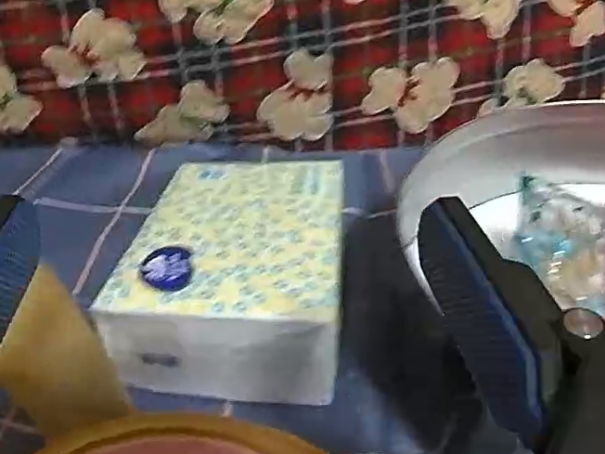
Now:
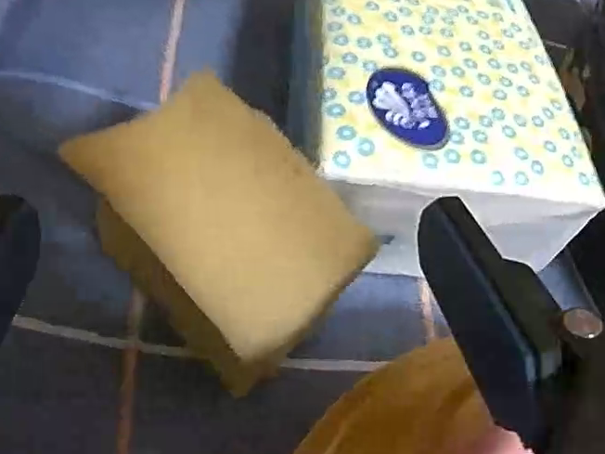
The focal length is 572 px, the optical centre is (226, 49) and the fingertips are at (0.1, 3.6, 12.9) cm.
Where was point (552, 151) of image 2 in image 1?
[281, 287]
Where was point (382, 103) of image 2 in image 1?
[149, 267]
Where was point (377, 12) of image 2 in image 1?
[181, 213]
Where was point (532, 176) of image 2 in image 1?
[251, 305]
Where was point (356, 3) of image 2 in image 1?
[169, 210]
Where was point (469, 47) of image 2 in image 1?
[245, 226]
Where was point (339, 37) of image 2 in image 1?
[144, 233]
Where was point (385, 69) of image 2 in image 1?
[164, 247]
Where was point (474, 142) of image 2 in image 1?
[207, 286]
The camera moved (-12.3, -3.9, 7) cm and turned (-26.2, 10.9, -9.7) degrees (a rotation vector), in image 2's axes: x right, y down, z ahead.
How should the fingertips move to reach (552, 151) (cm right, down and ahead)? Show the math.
Same point in image 1: (281, 287)
Lens distortion: too large to triangulate
Depth by eye ≈ 14.7 cm
Right of the camera ≈ 9.6 cm
Down from the camera ≈ 3.0 cm
Offset = (right, down, depth) - fingertips = (9.6, 3.0, 14.7) - (0.1, 3.6, 12.9) = (9.5, -0.6, 1.8) cm
Between the fingers? no
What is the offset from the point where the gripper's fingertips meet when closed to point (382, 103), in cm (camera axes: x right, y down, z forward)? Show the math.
Same point in image 1: (149, 267)
Lens distortion: large, but it has little effect on this depth
With the camera's turn undone = (149, 267) rotated by (26.2, -10.9, 9.7) degrees = (27, -25)
Shift in x = 27 - 382 = -355 px
Pixels from centre = 27 - 226 = -199 px
Depth = (focal length · move right - pixels from centre · move ahead) / shift = (572 · (-12.3) - (-199) · 7) / (-355) = (-7035.6 - (-1393)) / (-355) = -5642.6 / (-355) = 15.9 cm
Right of the camera ≈ 4.5 cm
Down from the camera ≈ 1.6 cm
Offset = (right, down, depth) - fingertips = (4.5, 1.6, 15.9) - (0.1, 3.6, 12.9) = (4.4, -2.0, 3.0) cm
Between the fingers? no
